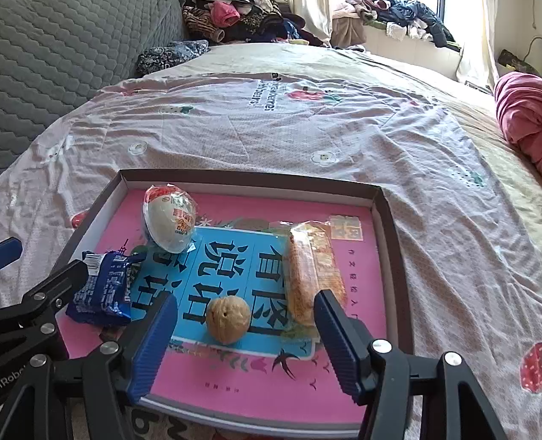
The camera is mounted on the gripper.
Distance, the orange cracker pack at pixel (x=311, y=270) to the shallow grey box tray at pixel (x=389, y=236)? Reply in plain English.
~0.091 m
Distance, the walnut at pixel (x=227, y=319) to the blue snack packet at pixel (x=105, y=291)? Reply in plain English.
~0.107 m
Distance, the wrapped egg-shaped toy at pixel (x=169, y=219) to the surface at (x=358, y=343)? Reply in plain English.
~0.178 m
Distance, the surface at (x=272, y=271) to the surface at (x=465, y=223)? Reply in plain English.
~0.247 m
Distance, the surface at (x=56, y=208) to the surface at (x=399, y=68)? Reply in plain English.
~1.278 m
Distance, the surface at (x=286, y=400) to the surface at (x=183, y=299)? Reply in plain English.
~0.116 m
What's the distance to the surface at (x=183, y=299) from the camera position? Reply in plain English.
Approximately 0.202 m.
